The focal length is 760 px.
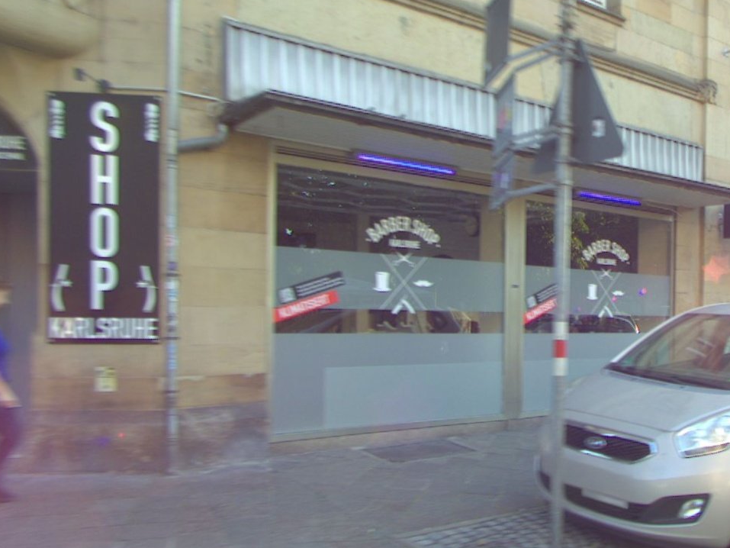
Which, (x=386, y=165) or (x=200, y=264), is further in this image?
(x=386, y=165)

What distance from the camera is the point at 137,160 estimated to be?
265 inches

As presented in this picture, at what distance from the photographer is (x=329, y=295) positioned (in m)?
7.53

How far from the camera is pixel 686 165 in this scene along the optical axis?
10.1 meters

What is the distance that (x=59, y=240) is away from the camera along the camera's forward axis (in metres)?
6.79

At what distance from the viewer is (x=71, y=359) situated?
22.2 feet

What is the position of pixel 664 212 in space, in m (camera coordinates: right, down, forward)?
(4.14, -0.84, 10.05)

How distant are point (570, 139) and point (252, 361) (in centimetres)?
383

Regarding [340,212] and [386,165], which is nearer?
[386,165]

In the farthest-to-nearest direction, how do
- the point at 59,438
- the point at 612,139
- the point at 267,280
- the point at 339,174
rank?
the point at 339,174, the point at 267,280, the point at 59,438, the point at 612,139

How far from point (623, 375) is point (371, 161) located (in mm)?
3634

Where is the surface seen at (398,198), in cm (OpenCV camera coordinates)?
(49, -100, 1054)

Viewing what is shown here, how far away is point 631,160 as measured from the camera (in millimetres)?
9545

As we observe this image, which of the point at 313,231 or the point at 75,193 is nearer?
the point at 75,193

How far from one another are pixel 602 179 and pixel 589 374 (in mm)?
4042

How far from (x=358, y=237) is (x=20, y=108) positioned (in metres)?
5.63

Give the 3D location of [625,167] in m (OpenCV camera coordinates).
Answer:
(2.90, -1.15, 8.19)

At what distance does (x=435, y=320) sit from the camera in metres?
13.6

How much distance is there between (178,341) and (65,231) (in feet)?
4.04

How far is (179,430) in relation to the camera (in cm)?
665

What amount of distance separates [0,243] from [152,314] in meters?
2.59

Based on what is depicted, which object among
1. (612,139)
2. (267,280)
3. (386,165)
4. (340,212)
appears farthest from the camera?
(340,212)

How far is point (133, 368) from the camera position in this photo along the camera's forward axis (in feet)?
22.1
